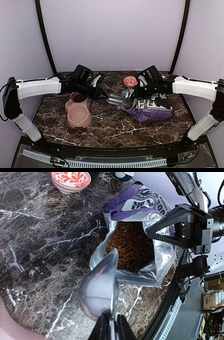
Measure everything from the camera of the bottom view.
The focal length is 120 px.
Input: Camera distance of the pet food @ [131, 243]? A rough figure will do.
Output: About 29 cm
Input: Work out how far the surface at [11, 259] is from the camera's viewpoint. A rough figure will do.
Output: About 19 cm
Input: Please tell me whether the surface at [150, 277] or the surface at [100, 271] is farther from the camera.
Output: The surface at [150, 277]
